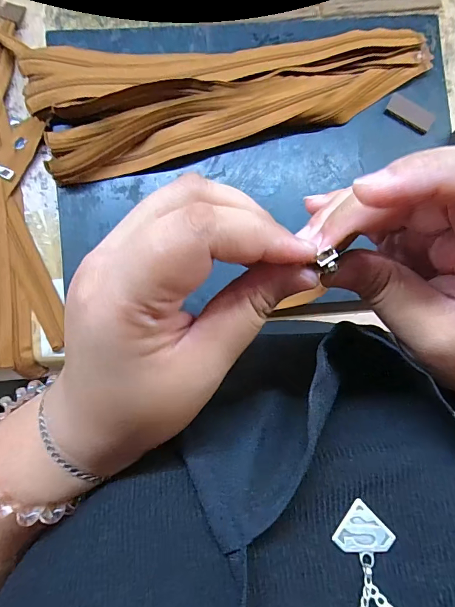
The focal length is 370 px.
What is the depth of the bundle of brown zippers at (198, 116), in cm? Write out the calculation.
Opposite edges: (24, 90), (431, 66)
Physical size ≈ 39.7 cm
Size in pixels = sqrt((431 - 24)^2 + (90 - 66)^2) = 408 px
Distance from the camera = focal length * physical size / size in pixels = 370 * 39.7 / 408 = 36.0 cm
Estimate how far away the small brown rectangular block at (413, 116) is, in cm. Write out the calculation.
Opposite edges: (388, 100), (431, 126)
Physical size ≈ 5.2 cm
Size in pixels = sqrt((431 - 388)^2 + (126 - 100)^2) = 50 px
Distance from the camera = focal length * physical size / size in pixels = 370 * 5.2 / 50 = 38.5 cm
